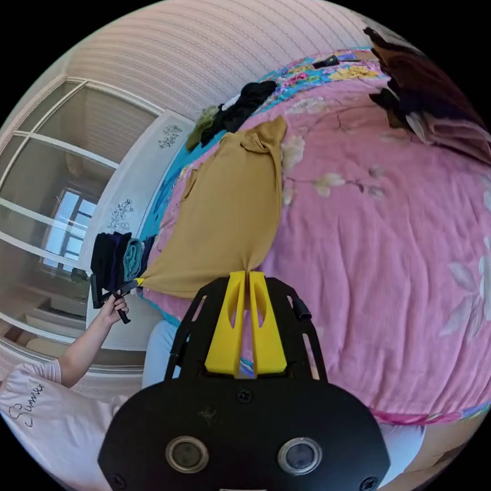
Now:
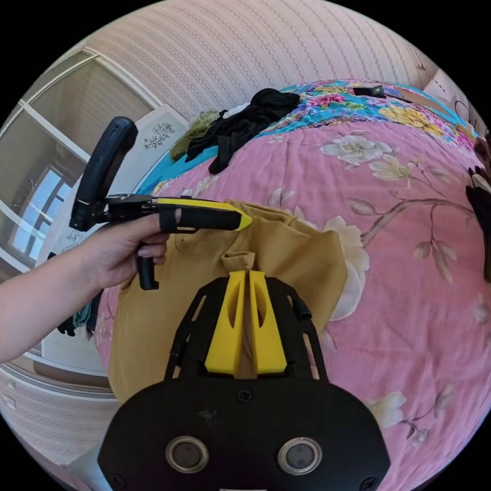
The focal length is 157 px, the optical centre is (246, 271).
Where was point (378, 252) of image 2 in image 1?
[309, 140]
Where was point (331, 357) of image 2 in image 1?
[293, 175]
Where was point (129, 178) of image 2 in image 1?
[153, 174]
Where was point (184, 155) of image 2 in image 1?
[199, 144]
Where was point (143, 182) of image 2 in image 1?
[166, 174]
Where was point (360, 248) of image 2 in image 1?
[301, 142]
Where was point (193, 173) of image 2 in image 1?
[211, 150]
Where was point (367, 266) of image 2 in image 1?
[304, 145]
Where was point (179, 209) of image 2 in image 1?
moved
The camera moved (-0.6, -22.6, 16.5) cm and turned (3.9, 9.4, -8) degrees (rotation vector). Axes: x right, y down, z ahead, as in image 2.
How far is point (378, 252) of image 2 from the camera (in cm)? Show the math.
Match in image 1: (309, 140)
Lens distortion: too large to triangulate
Estimated depth: about 12.5 cm
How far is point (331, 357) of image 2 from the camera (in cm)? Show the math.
Match in image 1: (293, 175)
Lens distortion: too large to triangulate
Estimated depth: about 11.5 cm
